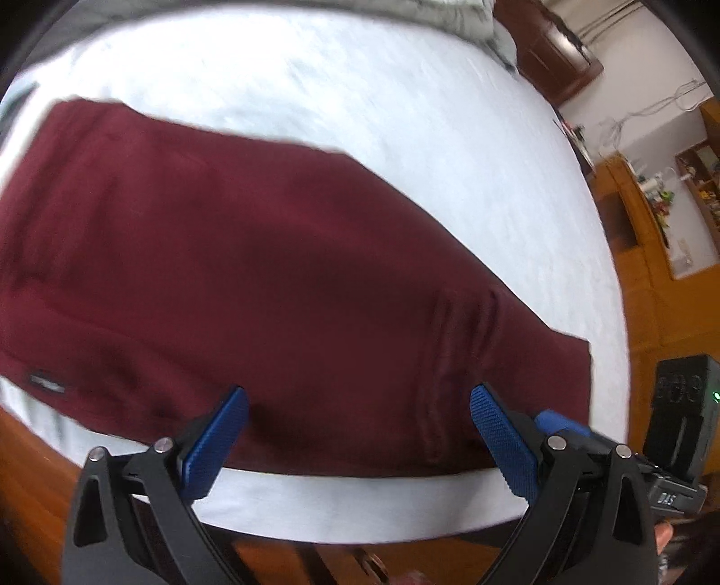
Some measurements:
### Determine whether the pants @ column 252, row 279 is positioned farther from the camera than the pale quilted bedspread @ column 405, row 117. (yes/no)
no

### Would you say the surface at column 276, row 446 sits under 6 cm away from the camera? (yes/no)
no

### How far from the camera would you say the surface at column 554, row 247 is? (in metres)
0.35 m

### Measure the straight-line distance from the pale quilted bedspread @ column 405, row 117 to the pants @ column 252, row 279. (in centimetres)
29 cm

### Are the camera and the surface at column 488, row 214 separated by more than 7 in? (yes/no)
yes

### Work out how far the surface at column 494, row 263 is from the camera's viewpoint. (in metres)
0.26 m

